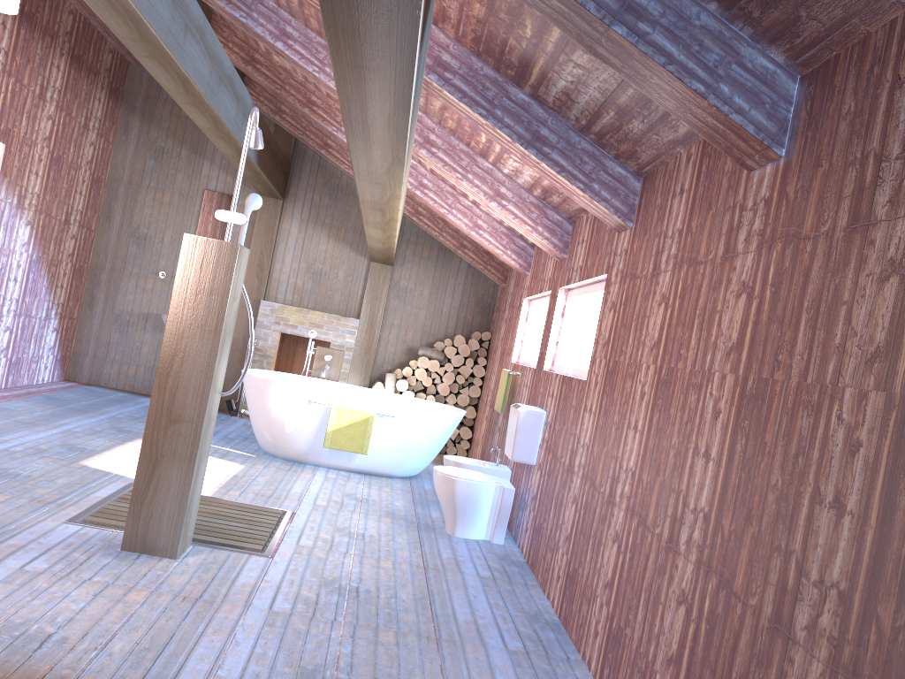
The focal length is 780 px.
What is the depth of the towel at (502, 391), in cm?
658.4
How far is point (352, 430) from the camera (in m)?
6.35
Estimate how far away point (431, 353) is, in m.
8.72
